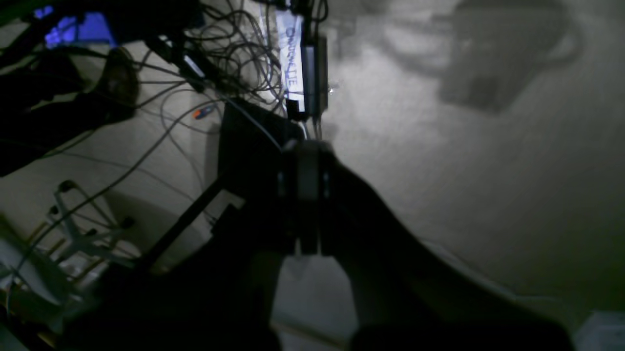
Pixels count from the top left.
> Let me know the depth of the spot at (441,286). Roughly is fine.
approximately 2 in
